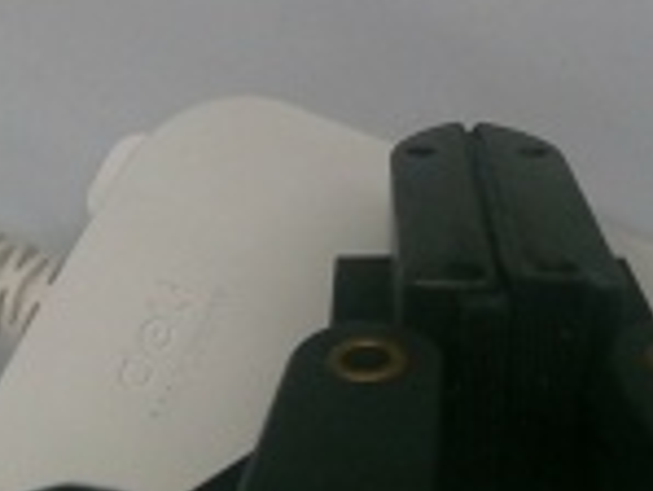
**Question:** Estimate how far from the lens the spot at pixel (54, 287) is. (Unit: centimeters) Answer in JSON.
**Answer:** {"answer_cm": 11.6}

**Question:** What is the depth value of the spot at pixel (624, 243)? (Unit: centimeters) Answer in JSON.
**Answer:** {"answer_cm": 9.6}

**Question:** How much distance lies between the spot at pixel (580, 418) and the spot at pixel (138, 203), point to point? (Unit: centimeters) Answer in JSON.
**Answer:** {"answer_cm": 6.3}

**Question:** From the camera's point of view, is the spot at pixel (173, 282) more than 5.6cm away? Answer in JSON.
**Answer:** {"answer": true}

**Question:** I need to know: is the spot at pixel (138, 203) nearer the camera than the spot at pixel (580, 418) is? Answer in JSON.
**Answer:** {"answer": false}

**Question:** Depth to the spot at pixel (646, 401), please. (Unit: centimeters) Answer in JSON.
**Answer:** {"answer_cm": 6.7}

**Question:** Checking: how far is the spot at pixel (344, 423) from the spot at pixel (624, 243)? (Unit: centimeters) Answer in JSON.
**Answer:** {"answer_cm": 4.3}

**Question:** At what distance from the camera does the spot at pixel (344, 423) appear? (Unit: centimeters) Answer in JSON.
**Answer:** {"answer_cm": 6.7}

